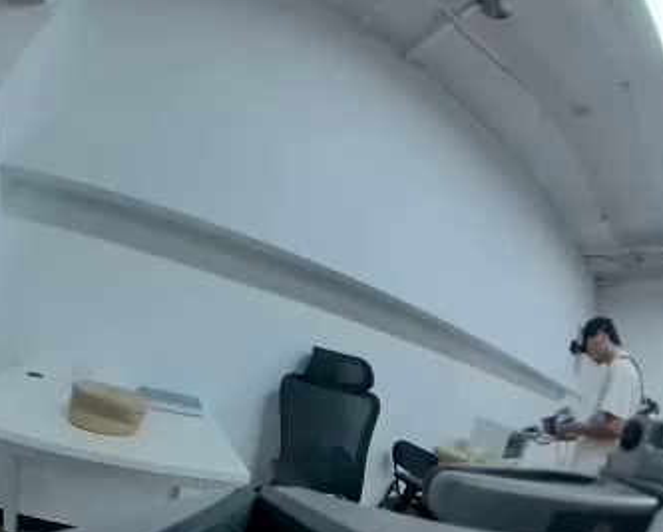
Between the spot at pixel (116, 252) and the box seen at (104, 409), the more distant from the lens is the spot at pixel (116, 252).
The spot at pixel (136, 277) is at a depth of 1.0 metres.
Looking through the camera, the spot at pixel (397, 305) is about 1.7 metres away.
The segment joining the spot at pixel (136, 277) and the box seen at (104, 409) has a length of 0.7 metres.
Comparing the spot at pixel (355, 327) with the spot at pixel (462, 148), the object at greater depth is the spot at pixel (462, 148).
